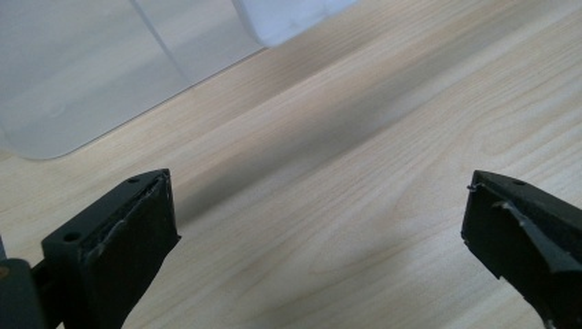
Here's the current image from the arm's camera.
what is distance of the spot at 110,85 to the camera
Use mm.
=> 157 millimetres
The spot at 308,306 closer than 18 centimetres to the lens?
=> yes
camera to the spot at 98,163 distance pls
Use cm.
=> 14.5 centimetres
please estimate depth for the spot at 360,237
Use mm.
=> 130 millimetres
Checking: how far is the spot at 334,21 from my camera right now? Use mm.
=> 161 millimetres
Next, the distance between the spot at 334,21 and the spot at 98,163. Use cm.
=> 14.2 centimetres
